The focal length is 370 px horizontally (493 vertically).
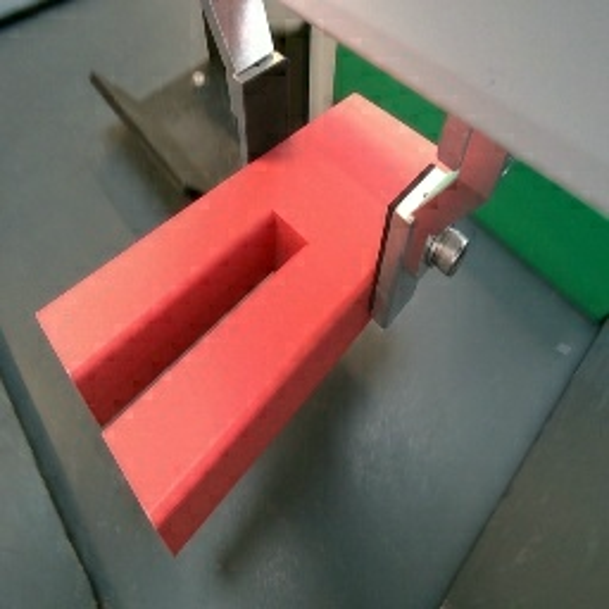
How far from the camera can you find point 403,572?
0.553ft

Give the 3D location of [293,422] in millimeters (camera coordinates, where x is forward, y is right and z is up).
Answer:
(198, -2, -46)

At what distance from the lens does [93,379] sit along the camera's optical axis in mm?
111

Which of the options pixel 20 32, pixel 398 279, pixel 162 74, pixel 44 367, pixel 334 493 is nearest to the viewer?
pixel 398 279

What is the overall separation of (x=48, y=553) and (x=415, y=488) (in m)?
0.166

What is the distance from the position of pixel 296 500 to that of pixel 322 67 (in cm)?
28.3

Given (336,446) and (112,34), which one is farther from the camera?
(112,34)

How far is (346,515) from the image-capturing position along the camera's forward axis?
17.9 centimetres

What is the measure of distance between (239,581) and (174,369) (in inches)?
3.89

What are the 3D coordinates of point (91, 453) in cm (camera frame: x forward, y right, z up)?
(18.9, -10.5, -5.6)

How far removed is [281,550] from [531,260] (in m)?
0.204

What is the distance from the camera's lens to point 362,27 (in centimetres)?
7.3

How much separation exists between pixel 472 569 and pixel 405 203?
4.99 inches

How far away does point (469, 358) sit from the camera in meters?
0.215

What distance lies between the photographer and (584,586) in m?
0.134

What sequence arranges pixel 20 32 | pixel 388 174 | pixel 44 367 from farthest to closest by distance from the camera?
pixel 20 32
pixel 44 367
pixel 388 174

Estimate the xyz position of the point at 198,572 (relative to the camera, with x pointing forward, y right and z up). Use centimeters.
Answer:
(16.7, -4.5, -9.0)

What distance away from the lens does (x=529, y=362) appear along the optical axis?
0.214 meters

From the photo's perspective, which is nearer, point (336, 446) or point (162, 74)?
point (336, 446)

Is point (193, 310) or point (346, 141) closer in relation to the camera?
point (193, 310)

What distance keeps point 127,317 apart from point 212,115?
213 millimetres

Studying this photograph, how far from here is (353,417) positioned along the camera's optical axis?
0.200m

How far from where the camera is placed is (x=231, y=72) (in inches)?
5.62
